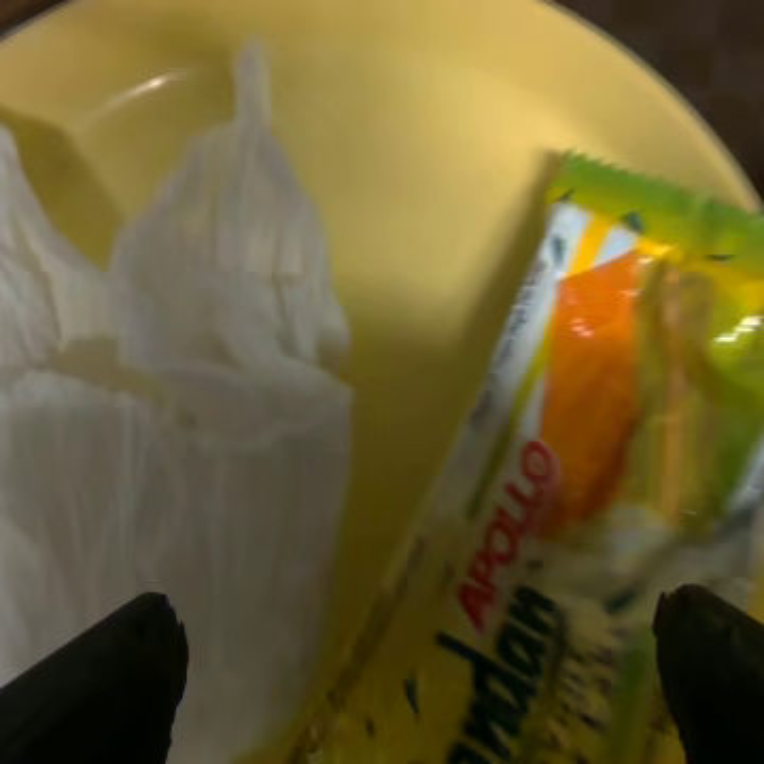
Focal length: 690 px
Operator: Say how far the tool tip is from the plate at (x=438, y=92).
Robot: 10.5 centimetres
